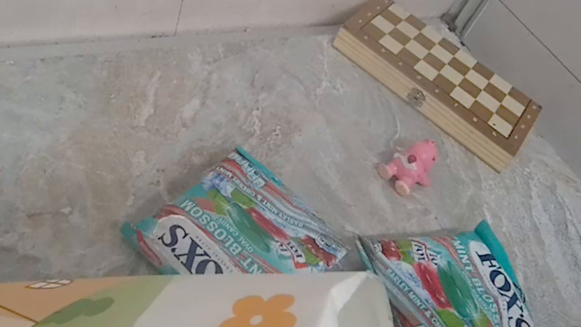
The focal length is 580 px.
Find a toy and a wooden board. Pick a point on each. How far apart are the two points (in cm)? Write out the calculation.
Toy: at (407, 170), depth ≈ 59.3 cm
Wooden board: at (430, 70), depth ≈ 69.8 cm
Difference in the image plane ≈ 12.5 cm
Depth difference = 69.8 - 59.3 = 10.5 cm
Total distance = sqrt(difference in the image plane^2 + depth difference^2) = sqrt(12.5^2 + 10.5^2) = 16.3 cm
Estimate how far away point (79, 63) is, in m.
0.575
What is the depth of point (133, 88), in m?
0.577
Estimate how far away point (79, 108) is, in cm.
54.0
